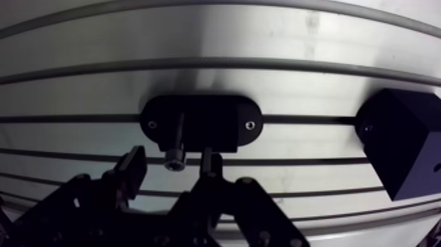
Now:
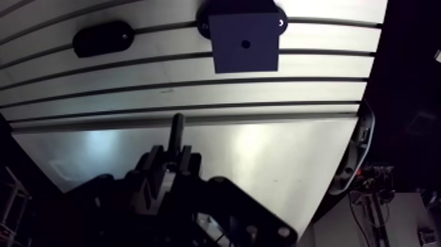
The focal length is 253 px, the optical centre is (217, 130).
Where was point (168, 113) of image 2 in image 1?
hidden
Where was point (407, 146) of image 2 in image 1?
hidden
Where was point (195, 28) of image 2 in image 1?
[351, 127]
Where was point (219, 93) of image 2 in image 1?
[336, 204]
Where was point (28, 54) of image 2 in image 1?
[45, 113]
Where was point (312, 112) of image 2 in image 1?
[408, 213]
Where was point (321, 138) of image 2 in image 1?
[406, 236]
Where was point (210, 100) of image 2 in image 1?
[322, 211]
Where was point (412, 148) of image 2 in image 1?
hidden
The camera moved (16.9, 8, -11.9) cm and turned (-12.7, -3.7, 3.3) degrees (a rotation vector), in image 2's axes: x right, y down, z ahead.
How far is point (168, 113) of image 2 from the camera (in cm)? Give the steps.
In image 1: hidden, so can't triangulate
Depth ≈ 44.2 cm
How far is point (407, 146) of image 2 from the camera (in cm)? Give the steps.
In image 1: hidden, so can't triangulate
Depth ≈ 193.5 cm
